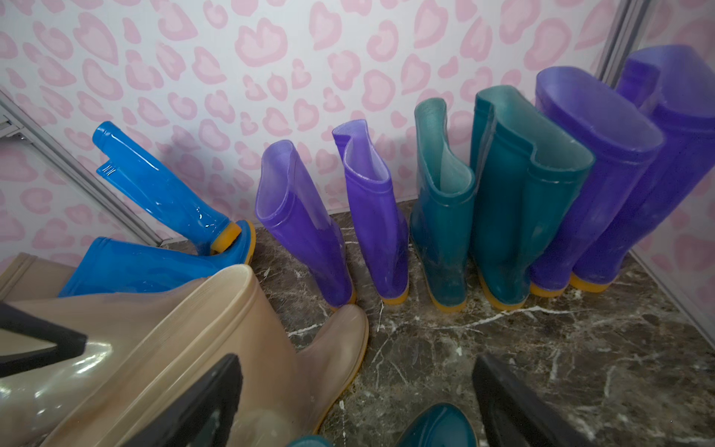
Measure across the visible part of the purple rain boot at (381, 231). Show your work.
Physical span ≈ 29.0 cm
Edges: (356, 120), (398, 303)
Apparent span = sqrt((398 - 356)^2 + (303 - 120)^2) = 188 px
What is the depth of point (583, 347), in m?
0.344
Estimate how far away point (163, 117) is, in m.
0.561
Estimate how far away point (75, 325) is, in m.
0.314
